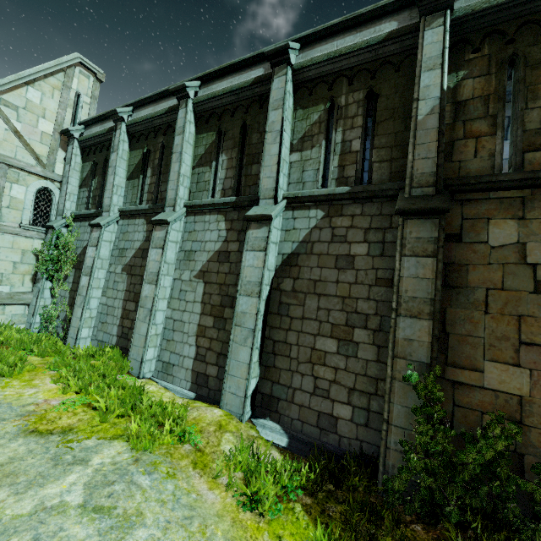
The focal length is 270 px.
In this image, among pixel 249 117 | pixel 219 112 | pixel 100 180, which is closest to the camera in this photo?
pixel 249 117

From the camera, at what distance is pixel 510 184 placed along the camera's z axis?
5.00 m

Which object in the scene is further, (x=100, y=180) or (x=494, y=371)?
(x=100, y=180)

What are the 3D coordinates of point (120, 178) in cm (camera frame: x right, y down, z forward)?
(-604, -369, 1089)

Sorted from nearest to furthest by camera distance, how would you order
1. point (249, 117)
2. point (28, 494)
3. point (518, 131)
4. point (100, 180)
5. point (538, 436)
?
point (28, 494), point (538, 436), point (518, 131), point (249, 117), point (100, 180)

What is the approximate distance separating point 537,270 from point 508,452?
3.00 m

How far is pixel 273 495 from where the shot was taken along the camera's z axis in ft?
13.4

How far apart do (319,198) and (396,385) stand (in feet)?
14.6

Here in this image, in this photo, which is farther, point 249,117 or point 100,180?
point 100,180

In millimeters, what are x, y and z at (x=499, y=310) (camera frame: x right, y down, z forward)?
(4052, 711, 4793)

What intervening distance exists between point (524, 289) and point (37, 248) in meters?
16.6

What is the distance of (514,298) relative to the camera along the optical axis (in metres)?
4.73

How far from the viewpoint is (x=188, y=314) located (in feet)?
26.7

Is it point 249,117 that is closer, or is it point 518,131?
point 518,131

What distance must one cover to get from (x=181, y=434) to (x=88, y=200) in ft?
38.7

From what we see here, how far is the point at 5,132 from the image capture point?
11.2 metres

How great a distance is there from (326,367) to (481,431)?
2.78 metres

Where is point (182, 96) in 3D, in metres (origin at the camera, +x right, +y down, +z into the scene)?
(-2.99, -5.88, 9.15)

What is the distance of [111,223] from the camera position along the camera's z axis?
34.8ft

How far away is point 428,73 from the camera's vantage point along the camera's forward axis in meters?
5.61

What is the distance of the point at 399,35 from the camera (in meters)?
6.07

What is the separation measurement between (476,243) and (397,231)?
1442mm

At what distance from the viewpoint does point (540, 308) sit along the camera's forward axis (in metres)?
4.54
